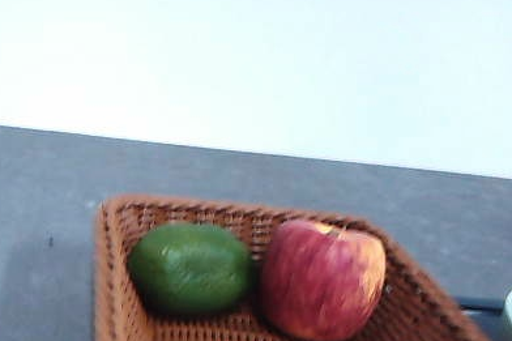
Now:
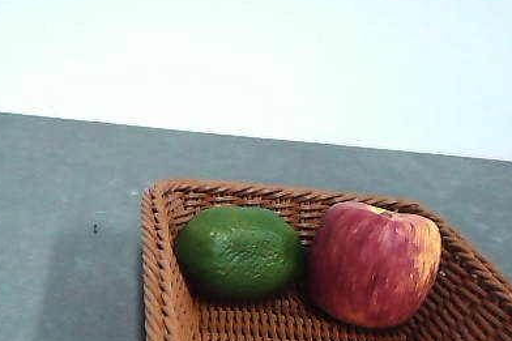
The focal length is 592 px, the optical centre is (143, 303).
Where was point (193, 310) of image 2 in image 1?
[147, 327]
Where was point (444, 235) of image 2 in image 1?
[390, 253]
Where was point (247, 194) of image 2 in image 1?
[200, 210]
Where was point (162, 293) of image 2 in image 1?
[112, 314]
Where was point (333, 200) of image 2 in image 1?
[284, 217]
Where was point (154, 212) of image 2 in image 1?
[107, 230]
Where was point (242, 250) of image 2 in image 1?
[193, 268]
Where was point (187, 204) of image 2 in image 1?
[141, 220]
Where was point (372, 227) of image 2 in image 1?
[319, 247]
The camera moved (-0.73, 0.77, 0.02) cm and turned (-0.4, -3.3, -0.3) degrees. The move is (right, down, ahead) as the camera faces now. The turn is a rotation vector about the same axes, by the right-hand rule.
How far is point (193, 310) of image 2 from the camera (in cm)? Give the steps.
In image 1: (147, 327)
Lens distortion: small
With the camera's turn undone = (147, 327) rotated by (0.4, 3.3, 0.3) degrees = (181, 323)
Disparity in y = 323 − 310 = 13 px
Pixels from centre = 323 − 303 = 20 px
Depth = (focal length × move down − pixels from centre × move ahead) / disparity = (592 × 0.77 − 20 × 0.02) / 13 = (455.84 − 0.4) / 13 = 455.44 / 13 = 35.0 cm
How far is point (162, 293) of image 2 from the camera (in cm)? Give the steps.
In image 1: (112, 314)
Lens distortion: small
With the camera's turn undone = (112, 314) rotated by (0.4, 3.3, 0.3) degrees = (146, 310)
Disparity in y = 310 − 293 = 17 px
Pixels from centre = 310 − 303 = 7 px
Depth = (focal length × move down − pixels from centre × move ahead) / disparity = (592 × 0.77 − 7 × 0.02) / 17 = (455.84 − 0.14) / 17 = 455.7 / 17 = 26.8 cm
